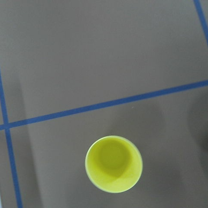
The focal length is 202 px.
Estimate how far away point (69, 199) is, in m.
0.354
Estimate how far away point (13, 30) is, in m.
0.389
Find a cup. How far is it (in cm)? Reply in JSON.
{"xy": [113, 164], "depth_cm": 34.0}
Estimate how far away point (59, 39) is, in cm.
37.3
